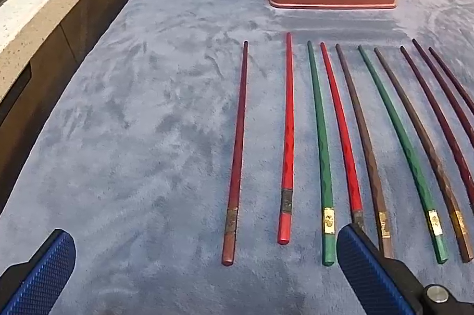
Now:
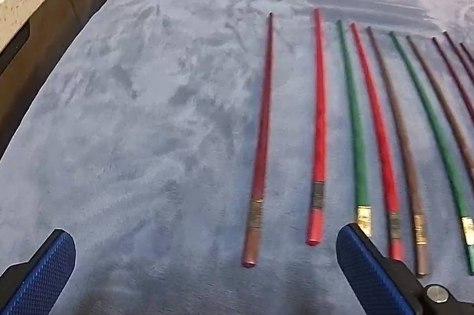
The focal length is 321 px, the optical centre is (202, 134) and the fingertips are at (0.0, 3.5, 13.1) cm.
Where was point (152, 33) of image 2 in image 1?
[141, 69]
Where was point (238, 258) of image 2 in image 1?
[218, 258]
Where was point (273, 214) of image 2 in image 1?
[248, 220]
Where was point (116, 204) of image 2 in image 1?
[115, 220]
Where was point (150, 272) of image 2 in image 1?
[144, 274]
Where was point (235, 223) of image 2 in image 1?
[215, 230]
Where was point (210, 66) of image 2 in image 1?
[192, 96]
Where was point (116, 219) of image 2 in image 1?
[115, 232]
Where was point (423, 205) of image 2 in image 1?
[387, 203]
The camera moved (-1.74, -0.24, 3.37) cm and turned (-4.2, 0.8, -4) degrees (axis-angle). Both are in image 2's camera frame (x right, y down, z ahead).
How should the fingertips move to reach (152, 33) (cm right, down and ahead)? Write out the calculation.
Same point in image 1: (141, 69)
Lens distortion: too large to triangulate
Depth ~ 29.6 cm
Right of the camera ~ -4.8 cm
Down from the camera ~ -9.7 cm
From the fingertips = (right, down, depth) - fingertips = (-4.8, -9.7, 29.6) - (0.0, 3.5, 13.1) = (-4.8, -13.2, 16.5) cm
Is that point where the fingertips would close? no
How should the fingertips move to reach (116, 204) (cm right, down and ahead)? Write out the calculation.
Same point in image 1: (115, 220)
Lens distortion: too large to triangulate
Depth ~ 19.2 cm
Right of the camera ~ -5.4 cm
Down from the camera ~ 4.4 cm
From the fingertips = (right, down, depth) - fingertips = (-5.4, 4.4, 19.2) - (0.0, 3.5, 13.1) = (-5.4, 0.9, 6.1) cm
Is that point where the fingertips would close? no
